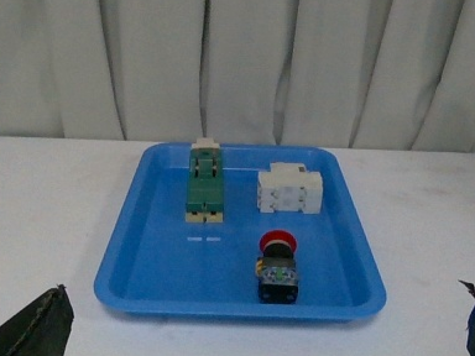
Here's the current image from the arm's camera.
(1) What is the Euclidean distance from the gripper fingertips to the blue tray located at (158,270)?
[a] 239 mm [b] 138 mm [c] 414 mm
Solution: c
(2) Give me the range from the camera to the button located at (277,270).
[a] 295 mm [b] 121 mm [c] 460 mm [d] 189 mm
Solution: c
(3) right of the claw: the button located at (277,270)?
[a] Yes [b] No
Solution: a
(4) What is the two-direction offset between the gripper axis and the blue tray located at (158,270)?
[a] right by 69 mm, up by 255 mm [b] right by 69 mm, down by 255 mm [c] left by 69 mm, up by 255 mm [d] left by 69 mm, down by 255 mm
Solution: d
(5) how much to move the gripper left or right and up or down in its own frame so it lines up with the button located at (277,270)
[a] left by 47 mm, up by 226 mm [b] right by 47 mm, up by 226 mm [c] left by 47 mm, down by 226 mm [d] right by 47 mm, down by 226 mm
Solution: d
